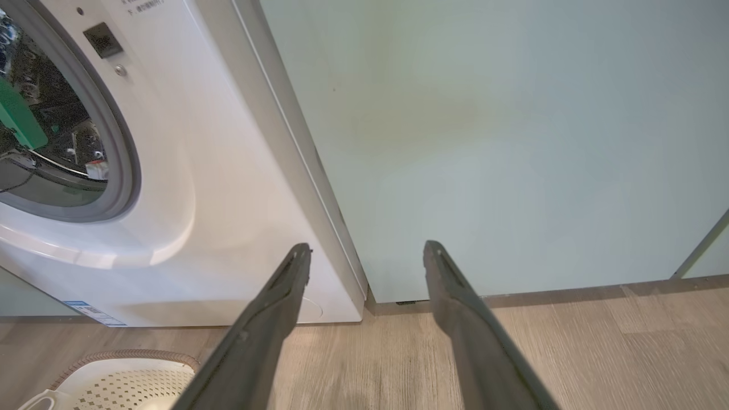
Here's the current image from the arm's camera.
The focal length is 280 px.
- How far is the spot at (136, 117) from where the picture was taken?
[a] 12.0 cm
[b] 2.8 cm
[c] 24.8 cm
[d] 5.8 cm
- [c] 24.8 cm
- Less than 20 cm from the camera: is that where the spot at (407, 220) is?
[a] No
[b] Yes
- [a] No
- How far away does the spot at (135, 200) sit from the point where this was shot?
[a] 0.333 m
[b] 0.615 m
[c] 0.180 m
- [a] 0.333 m
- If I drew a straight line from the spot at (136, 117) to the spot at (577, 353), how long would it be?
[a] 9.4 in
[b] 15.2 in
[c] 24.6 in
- [c] 24.6 in
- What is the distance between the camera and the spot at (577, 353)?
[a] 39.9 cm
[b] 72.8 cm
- [a] 39.9 cm
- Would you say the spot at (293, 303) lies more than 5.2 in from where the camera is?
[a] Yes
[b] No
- [b] No
